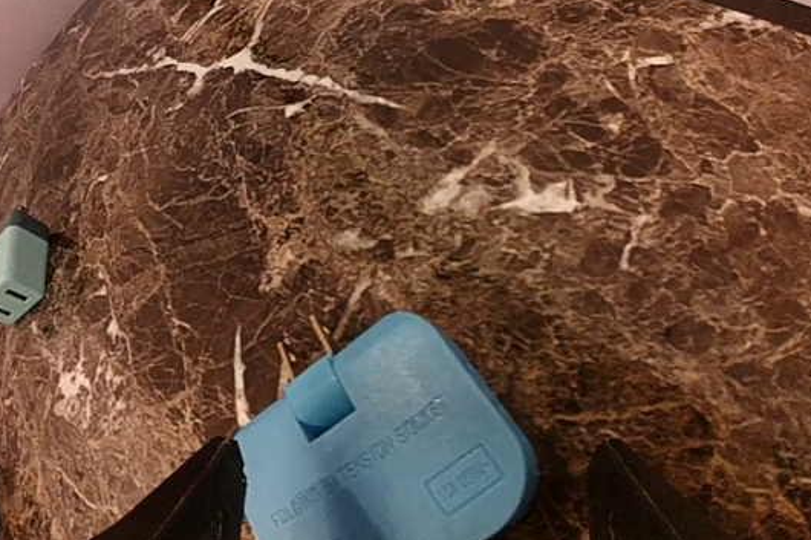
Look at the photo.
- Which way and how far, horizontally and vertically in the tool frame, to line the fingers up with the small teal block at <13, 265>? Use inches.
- It's 7.5 in left and 0.9 in down.
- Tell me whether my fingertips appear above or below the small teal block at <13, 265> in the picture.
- The fingertips appear below the small teal block at <13, 265> in the picture.
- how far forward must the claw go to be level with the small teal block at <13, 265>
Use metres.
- Close to 0.102 m.
